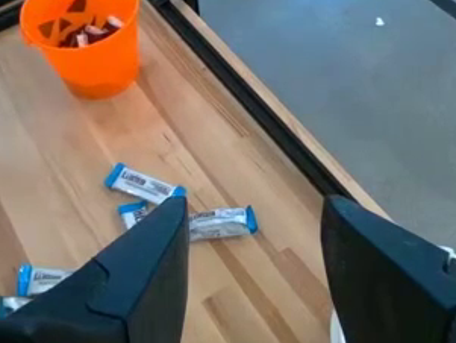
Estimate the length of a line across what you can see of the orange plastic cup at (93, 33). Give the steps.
True span ~ 14.1 cm
Endpoints: (21, 33), (137, 33)
Span in the image = 137 - 21 = 116 px
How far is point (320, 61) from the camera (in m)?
1.83
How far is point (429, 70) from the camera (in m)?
1.79
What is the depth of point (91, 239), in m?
0.56
